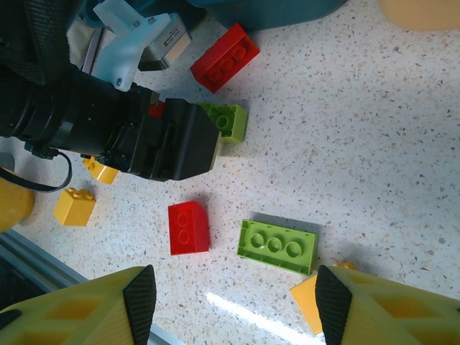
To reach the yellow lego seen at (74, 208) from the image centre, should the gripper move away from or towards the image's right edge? Away from
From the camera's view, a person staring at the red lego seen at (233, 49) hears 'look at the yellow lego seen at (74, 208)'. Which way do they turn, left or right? Left
